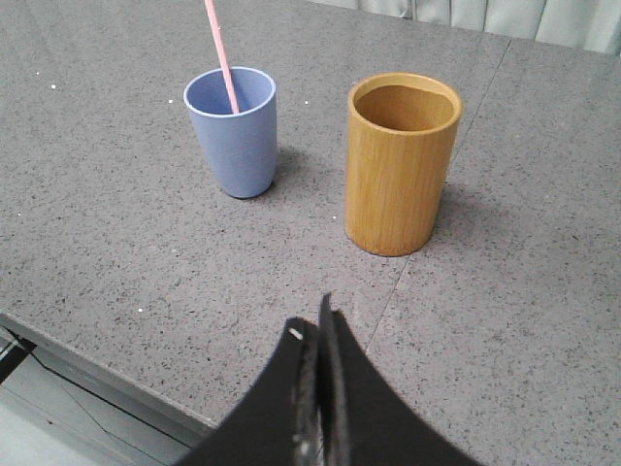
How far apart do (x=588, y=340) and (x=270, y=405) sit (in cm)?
35.6

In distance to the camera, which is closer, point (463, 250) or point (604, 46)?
point (463, 250)

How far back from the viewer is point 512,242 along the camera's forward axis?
0.422 meters

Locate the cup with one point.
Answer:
(234, 131)

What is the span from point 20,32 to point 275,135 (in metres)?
0.559

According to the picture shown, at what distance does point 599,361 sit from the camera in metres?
0.343

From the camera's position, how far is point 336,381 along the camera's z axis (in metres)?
0.084

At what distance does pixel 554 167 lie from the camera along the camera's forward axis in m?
0.488

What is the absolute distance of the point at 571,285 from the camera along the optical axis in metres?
0.389

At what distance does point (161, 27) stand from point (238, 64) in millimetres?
176

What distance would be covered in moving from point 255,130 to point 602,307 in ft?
1.016

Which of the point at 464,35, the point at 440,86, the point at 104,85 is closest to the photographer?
the point at 440,86

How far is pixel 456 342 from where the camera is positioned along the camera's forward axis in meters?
0.357

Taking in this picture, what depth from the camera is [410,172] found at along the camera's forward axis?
344mm

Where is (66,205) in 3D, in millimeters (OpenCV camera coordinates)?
(-237, -16, 474)

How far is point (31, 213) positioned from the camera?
46.8 centimetres

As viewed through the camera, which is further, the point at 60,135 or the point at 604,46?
the point at 604,46

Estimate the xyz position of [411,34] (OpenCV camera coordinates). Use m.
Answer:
(0.151, -0.271, 0.697)
